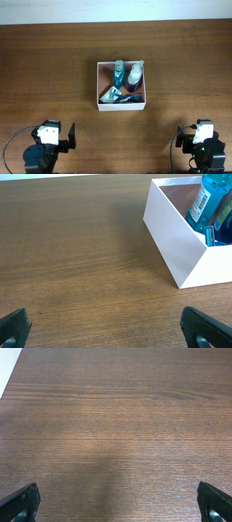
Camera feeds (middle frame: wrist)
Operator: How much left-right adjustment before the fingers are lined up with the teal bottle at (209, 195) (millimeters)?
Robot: 170 right
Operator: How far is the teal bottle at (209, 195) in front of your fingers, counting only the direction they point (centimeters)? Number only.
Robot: 21.2
